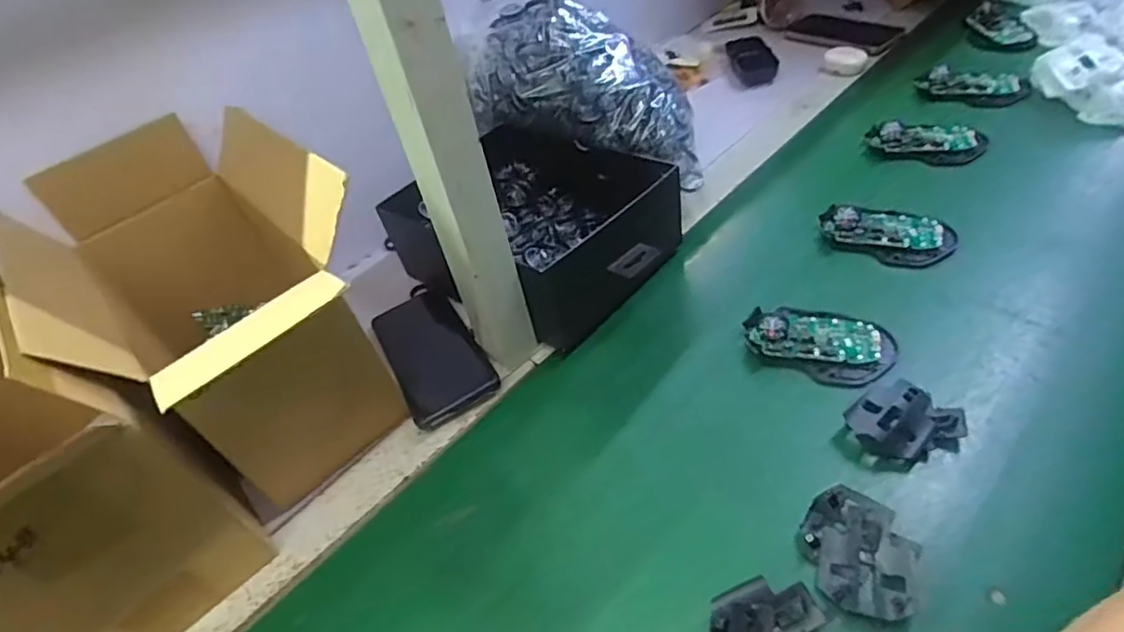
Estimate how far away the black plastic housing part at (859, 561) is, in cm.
38.6
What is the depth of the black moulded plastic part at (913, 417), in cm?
43.6
